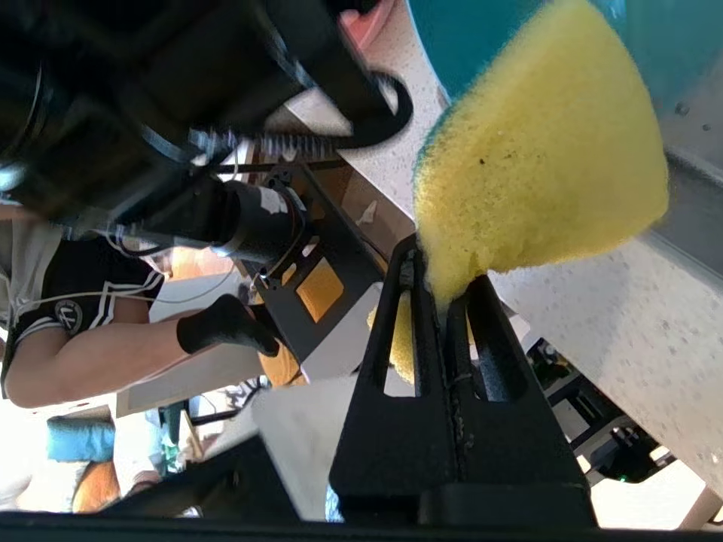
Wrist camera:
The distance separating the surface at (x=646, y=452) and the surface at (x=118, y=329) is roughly 116 cm.
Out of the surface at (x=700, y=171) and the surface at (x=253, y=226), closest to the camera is the surface at (x=700, y=171).
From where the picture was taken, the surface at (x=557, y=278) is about 33 cm away.
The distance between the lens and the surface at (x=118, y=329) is 109 cm.
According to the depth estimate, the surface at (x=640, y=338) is 29 cm from the camera.
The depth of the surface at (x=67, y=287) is 120 cm.
